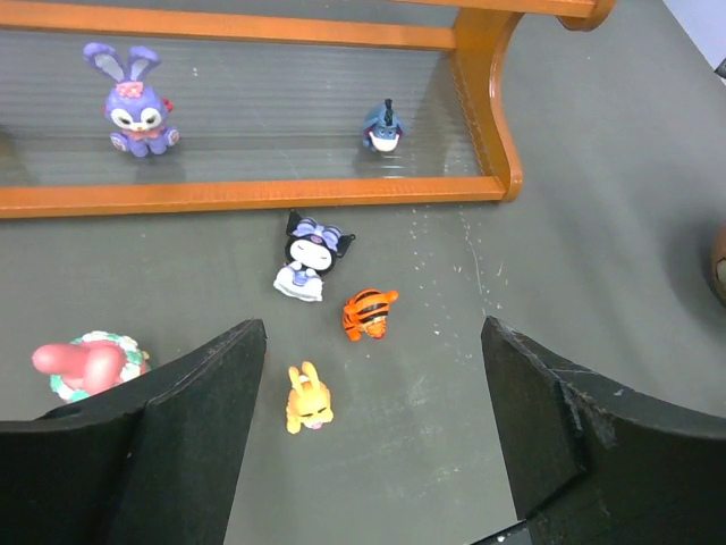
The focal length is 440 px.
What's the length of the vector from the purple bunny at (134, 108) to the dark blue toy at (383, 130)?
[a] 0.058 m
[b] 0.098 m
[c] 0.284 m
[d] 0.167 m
[d]
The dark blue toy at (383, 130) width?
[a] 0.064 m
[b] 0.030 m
[b]
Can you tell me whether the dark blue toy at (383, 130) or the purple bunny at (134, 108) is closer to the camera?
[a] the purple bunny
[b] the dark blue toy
[a]
